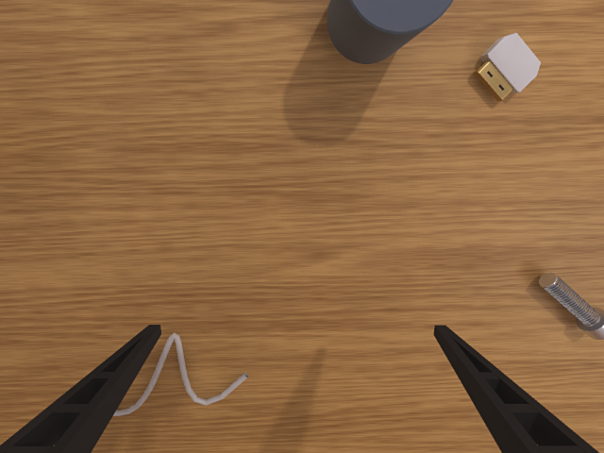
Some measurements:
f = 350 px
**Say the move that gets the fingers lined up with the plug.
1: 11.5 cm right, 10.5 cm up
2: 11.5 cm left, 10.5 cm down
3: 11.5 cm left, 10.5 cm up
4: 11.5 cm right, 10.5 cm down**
1

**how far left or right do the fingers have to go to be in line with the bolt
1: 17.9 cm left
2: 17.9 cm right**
2

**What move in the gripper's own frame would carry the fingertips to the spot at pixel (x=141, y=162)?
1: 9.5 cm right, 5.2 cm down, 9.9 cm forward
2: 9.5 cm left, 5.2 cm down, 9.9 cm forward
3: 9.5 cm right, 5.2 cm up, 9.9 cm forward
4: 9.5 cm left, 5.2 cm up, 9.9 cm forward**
4

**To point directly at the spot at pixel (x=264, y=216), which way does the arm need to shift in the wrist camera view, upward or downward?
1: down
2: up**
2

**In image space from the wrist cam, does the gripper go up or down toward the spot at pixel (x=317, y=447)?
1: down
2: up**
1

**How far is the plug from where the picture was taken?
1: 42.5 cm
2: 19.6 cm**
2

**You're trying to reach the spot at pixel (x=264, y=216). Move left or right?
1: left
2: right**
1

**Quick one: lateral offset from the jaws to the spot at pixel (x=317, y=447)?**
1.4 cm right

